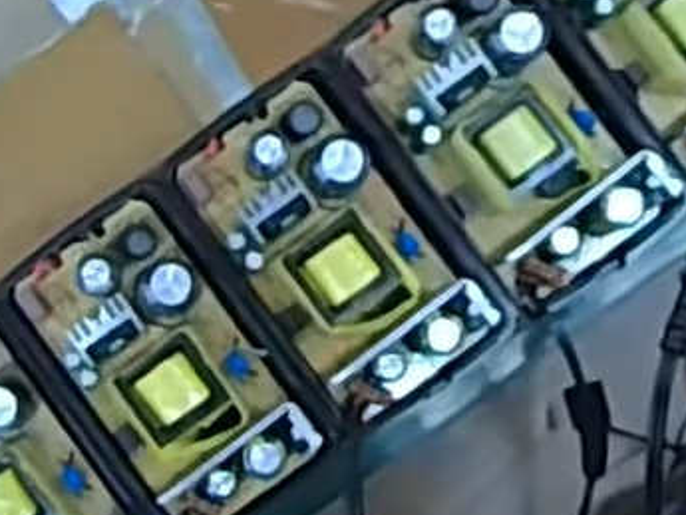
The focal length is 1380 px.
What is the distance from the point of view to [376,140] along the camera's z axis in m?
0.338

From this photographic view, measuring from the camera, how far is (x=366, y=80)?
1.111 feet

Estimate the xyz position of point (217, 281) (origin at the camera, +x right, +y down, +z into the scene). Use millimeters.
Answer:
(-30, 6, 332)

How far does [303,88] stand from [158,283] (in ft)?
0.198

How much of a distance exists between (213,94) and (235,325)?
5.8cm

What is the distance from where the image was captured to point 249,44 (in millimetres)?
346

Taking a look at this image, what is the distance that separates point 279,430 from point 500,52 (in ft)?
0.326

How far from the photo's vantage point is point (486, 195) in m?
0.337

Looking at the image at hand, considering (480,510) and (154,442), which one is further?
(480,510)

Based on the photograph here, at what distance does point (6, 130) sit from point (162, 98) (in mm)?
40

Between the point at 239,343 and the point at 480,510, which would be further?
the point at 480,510

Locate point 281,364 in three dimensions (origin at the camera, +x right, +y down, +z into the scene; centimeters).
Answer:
(-1.5, 2.6, 33.2)

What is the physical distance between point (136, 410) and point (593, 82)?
0.132 metres

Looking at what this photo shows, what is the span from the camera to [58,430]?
0.330m

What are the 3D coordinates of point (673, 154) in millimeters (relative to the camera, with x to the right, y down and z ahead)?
(76, -24, 341)

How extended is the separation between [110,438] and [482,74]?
12.0cm

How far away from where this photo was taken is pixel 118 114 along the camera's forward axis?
344 mm

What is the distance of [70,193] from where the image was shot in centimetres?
34.5

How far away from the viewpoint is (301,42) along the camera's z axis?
348mm

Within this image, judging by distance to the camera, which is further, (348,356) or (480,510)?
(480,510)

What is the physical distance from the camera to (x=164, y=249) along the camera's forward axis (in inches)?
13.08
